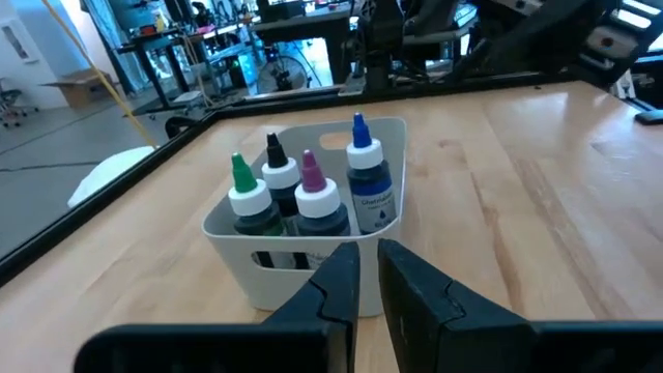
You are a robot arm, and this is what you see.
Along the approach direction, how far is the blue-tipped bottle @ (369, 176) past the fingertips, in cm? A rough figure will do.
15 cm
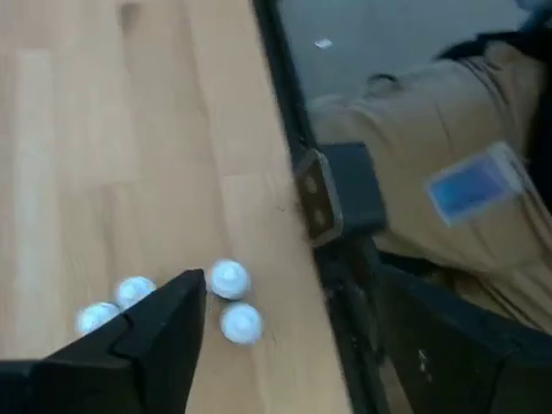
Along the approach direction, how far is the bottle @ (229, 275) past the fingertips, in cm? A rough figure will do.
5 cm
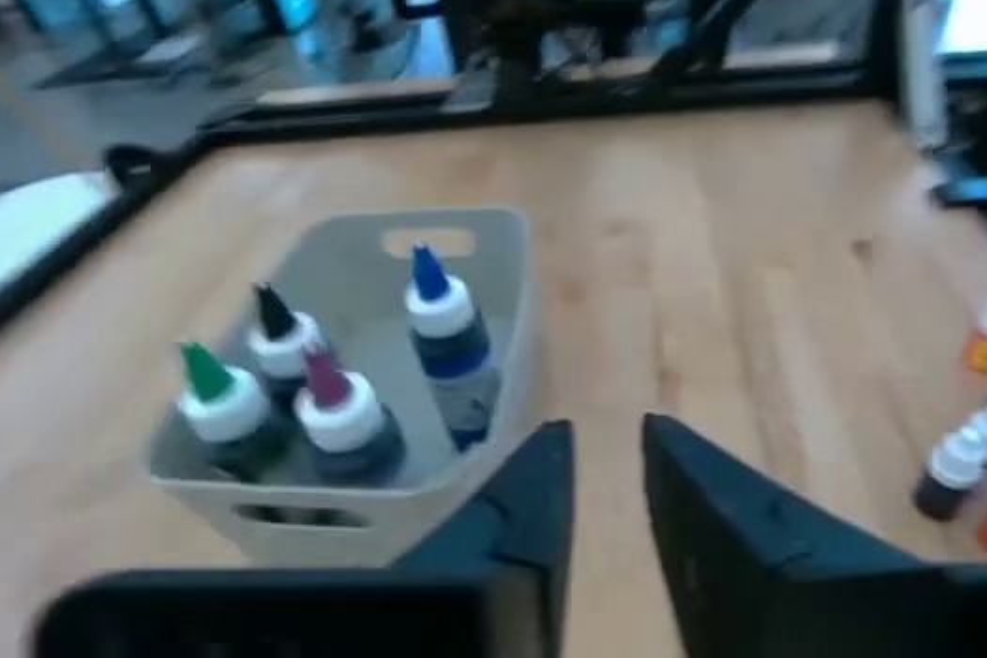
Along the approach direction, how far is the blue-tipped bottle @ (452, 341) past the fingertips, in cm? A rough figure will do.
16 cm
